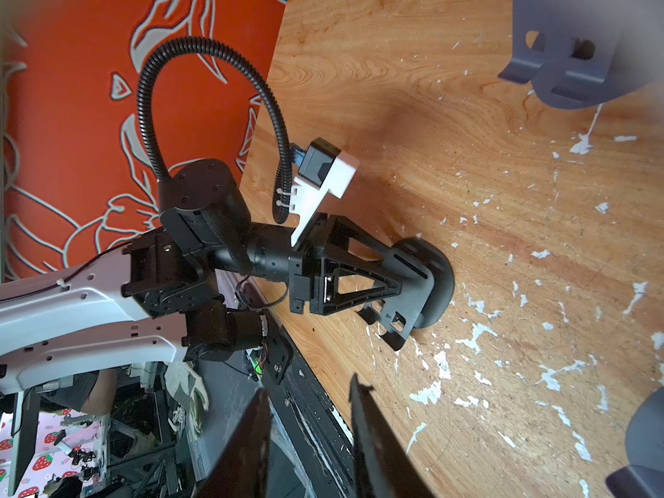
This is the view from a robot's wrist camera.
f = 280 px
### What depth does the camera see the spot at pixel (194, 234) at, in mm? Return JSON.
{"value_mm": 247}

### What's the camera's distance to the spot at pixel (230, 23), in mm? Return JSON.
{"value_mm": 547}

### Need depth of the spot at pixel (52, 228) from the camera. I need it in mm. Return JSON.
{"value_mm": 520}

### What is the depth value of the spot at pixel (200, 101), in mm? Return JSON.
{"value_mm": 576}

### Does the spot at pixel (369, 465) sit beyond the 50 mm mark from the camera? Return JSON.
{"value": true}

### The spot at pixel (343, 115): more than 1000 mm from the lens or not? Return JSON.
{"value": false}

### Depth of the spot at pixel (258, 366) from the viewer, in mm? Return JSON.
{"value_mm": 509}

